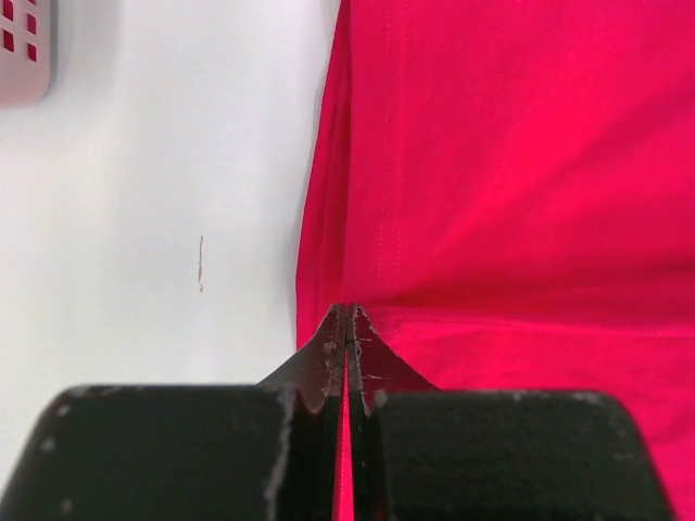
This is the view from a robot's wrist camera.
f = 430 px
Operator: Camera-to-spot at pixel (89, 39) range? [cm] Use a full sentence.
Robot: The spot at pixel (89, 39) sits 17.7 cm from the camera.
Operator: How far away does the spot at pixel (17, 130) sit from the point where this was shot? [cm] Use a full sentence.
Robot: The spot at pixel (17, 130) is at a depth of 18.7 cm.
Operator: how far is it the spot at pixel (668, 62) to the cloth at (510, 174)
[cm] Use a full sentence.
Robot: The Euclidean distance from the spot at pixel (668, 62) to the cloth at (510, 174) measures 7.0 cm.
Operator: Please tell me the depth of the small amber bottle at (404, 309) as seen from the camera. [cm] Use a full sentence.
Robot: This photo doesn't show any small amber bottle.
